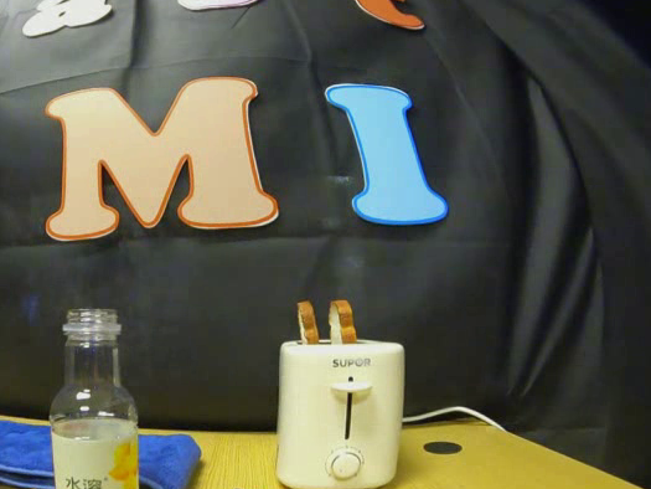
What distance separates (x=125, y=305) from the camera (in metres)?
0.532

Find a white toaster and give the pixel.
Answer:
(341,413)

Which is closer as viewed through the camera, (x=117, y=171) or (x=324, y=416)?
(x=324, y=416)

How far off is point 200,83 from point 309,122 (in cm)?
20.0

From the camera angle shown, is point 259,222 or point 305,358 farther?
point 259,222

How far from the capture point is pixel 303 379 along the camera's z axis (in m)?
0.348

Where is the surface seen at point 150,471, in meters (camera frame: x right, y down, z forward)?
(-0.135, 0.220, 0.261)

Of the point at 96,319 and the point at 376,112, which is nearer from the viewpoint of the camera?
the point at 96,319

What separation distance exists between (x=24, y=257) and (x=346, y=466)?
0.595 metres

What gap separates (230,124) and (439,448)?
619 millimetres

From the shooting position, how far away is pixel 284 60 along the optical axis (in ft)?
2.224

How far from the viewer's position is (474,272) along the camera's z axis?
0.620 m

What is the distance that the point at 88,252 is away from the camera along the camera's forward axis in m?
0.537

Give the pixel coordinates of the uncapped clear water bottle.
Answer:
(93,439)

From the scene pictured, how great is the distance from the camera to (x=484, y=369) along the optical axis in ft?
1.971

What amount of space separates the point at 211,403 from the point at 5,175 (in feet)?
1.907

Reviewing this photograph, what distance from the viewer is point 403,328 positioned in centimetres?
59.1

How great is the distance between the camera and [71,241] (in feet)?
1.749

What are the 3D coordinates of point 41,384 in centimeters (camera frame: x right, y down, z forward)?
(-45.3, 25.3, 48.1)
